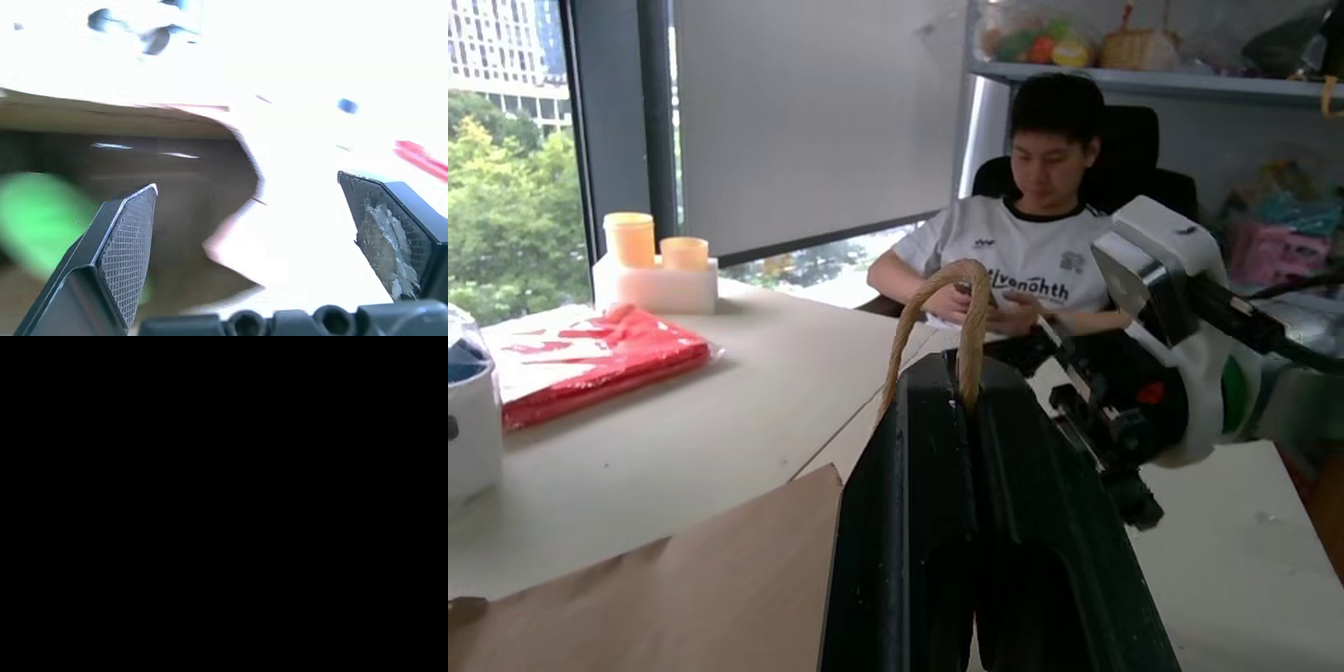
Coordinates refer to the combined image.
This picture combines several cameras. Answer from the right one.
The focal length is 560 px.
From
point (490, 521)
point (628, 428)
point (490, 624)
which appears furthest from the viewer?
point (628, 428)

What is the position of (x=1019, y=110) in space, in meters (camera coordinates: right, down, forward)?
(0.227, -0.411, 0.992)

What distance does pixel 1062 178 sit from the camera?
40.31 inches

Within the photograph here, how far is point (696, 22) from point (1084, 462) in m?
1.139

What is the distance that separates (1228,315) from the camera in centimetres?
20.7

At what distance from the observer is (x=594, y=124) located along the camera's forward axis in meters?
1.019

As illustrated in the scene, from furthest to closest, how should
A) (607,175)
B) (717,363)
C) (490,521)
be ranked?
1. (607,175)
2. (717,363)
3. (490,521)

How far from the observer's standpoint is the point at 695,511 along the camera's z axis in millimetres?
376

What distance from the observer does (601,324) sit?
59.1 centimetres

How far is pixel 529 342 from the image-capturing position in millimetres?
529

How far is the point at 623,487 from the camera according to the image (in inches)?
15.53

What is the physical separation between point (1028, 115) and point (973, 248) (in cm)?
26.6

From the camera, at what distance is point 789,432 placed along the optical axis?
48.3cm

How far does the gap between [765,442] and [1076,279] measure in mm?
751

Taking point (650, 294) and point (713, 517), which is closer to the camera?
point (713, 517)

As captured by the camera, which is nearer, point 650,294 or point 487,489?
point 487,489

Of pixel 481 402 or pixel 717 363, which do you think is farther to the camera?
pixel 717 363

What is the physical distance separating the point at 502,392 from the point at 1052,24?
142.6 centimetres

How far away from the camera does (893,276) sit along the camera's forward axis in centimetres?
117.7

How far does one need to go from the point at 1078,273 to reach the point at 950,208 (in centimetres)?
31.3

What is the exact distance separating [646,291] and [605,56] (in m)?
0.570

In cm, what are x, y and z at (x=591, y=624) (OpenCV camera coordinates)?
(-15.5, 14.8, 28.0)

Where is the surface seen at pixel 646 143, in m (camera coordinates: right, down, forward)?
(-0.453, -0.355, 1.002)
